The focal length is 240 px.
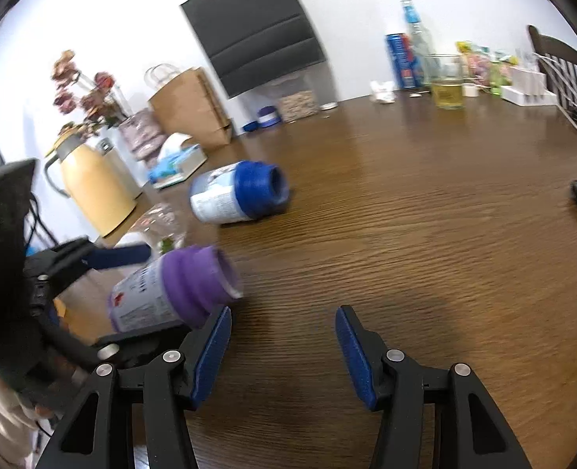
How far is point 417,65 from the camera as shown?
448 mm

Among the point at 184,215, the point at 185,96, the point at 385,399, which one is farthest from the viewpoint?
the point at 185,96

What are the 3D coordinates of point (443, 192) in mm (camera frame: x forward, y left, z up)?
(189, -143, 40)

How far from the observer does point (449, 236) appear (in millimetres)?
154

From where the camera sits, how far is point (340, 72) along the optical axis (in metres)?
0.54

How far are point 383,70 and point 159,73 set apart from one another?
665 mm

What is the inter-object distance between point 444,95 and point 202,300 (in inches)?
19.18

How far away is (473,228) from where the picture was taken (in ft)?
0.49

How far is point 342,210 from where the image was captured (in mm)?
223

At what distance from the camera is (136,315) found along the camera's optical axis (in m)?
0.13

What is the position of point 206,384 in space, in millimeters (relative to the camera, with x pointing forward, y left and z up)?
(68, 28, -51)

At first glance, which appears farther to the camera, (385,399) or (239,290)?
(239,290)

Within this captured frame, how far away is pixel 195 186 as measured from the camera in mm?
251

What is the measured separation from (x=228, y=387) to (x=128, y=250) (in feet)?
0.43

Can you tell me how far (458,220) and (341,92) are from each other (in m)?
0.57

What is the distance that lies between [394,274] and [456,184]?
0.410 feet

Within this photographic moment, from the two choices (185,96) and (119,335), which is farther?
(185,96)

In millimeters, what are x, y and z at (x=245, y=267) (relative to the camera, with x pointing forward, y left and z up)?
(212, 38, -30)

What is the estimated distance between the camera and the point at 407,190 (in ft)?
0.69

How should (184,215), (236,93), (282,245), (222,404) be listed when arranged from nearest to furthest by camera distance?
(222,404)
(282,245)
(184,215)
(236,93)

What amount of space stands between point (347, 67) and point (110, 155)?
0.74 metres

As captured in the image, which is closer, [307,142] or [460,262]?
[460,262]

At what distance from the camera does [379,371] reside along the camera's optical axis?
65mm
